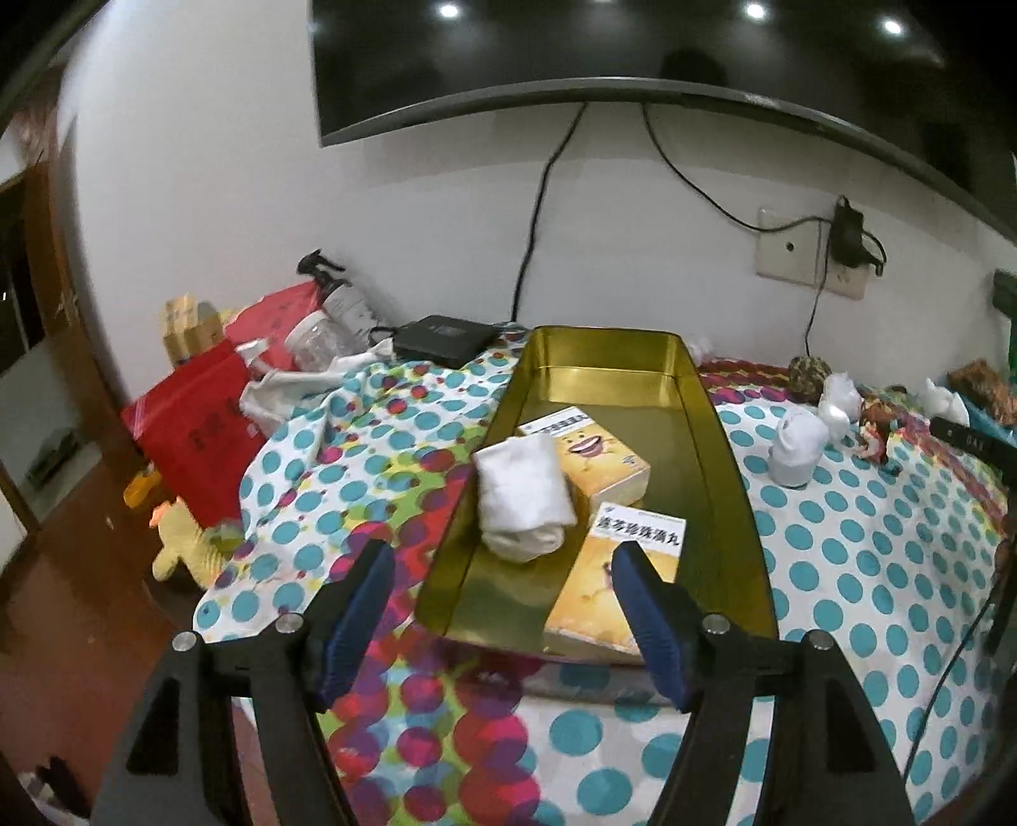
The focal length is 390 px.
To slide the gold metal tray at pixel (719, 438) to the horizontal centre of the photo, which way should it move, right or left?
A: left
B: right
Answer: A
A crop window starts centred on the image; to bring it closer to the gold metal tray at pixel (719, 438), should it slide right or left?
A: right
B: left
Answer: A
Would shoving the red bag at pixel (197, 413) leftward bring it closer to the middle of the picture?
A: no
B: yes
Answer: A
